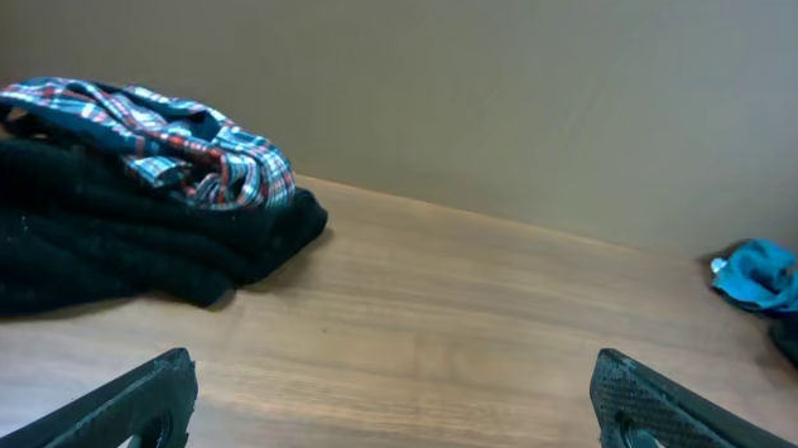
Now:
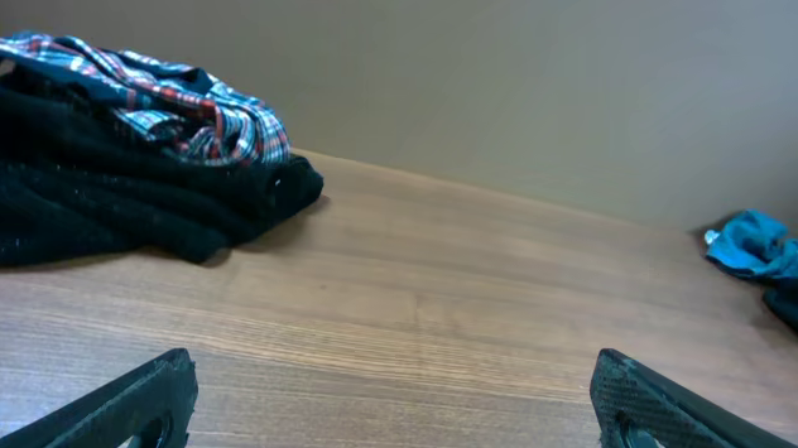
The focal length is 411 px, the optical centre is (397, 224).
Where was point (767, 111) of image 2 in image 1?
[776, 143]
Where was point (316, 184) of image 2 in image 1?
[320, 220]
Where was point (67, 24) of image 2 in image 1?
[81, 56]
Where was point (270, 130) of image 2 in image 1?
[275, 173]
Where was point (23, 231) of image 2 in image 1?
[35, 281]
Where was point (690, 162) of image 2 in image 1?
[697, 191]
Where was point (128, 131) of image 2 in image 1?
[137, 177]
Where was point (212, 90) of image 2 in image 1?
[219, 135]
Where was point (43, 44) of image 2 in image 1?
[56, 92]
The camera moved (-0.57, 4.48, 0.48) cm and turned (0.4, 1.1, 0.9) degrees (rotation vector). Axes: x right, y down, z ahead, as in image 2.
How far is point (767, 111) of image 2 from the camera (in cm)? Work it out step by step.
In image 1: (776, 143)
Lens distortion: small
Without the rotation = (776, 143) rotated by (-0.4, -1.1, -0.9) degrees = (760, 142)
Disparity in y = 142 - 111 = 31 px
Pixels from centre = 142 - 224 = -82 px
Depth = (focal length · move down - pixels from centre · move ahead) / disparity = (411 · 4.48 - (-82) · 0.48) / 31 = (1841.28 - (-39.36)) / 31 = 1880.64 / 31 = 60.7 cm
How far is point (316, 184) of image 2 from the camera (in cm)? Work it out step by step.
In image 1: (320, 220)
Lens distortion: small
Without the rotation = (320, 220) rotated by (-0.4, -1.1, -0.9) degrees = (312, 224)
Disparity in y = 224 - 184 = 40 px
Pixels from centre = 224 - 224 = 0 px
Depth = (focal length · move down - pixels from centre · move ahead) / disparity = (411 · 4.48 - 0 · 0.48) / 40 = (1841.28 - 0) / 40 = 1841.28 / 40 = 46.0 cm
